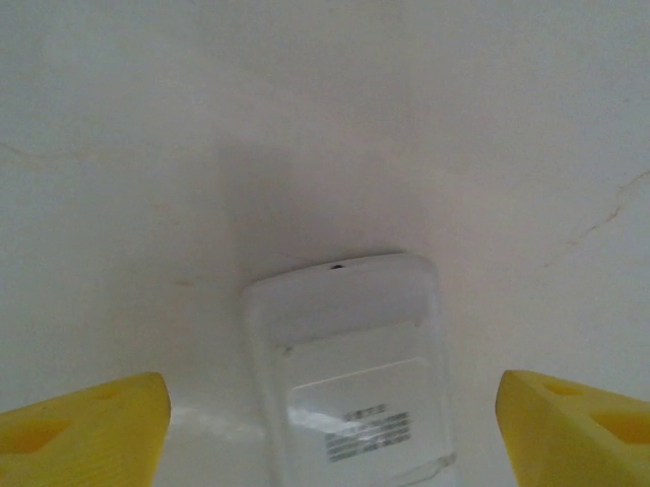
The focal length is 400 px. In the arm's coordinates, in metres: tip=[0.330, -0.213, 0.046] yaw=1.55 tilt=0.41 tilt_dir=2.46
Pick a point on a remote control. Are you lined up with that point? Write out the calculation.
Remote control: pixel (351, 375)
Spot straight below the gripper: (319, 367)
Gap right in the picture ≈ 0.009 m
Gap up in the picture ≈ -0.003 m
Picture right, in the arm's axes = (cos(yaw), sin(yaw)) = (cos(1.55), sin(1.55)) = (0.021, 1.000)
Picture up, in the arm's axes = (-sin(yaw), cos(yaw)) = (-1.000, 0.021)
Move = gap right × picture right + gap up × picture up = 0.009 × (0.021, 1.000) + (-0.003) × (-1.000, 0.021) = (0.003, 0.009) m
Target = tip + move = (0.330, -0.213) + (0.003, 0.009) = (0.333, -0.204) m
Length of the move = √(0.003² + 0.009²) = 0.009 m
Lined up (within 0.02 m)? 0.009 < 0.02, so yes
